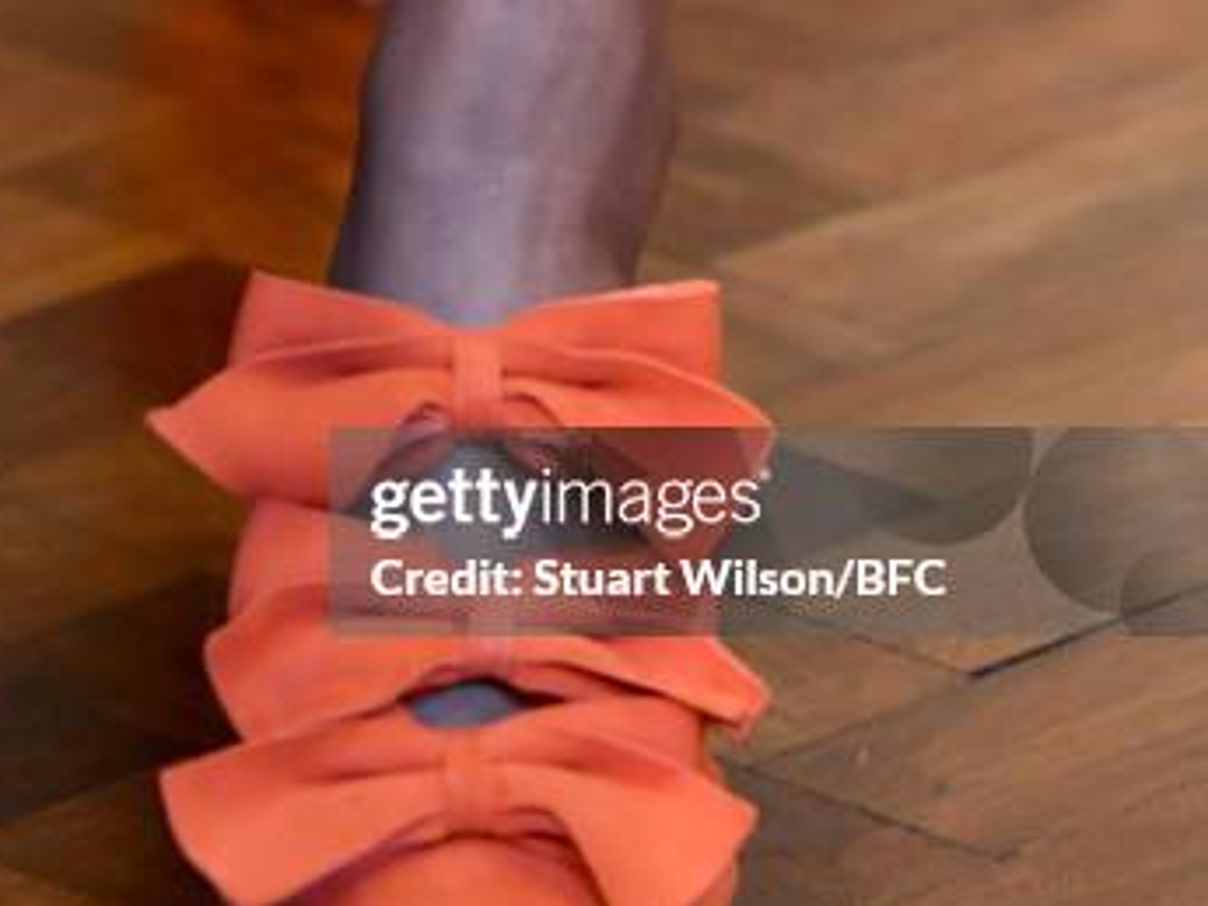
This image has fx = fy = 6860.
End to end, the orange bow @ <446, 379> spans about eleven centimetres.
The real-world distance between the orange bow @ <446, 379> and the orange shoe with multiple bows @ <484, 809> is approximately eight centimetres.
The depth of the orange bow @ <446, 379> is one hundred thirty-two centimetres.
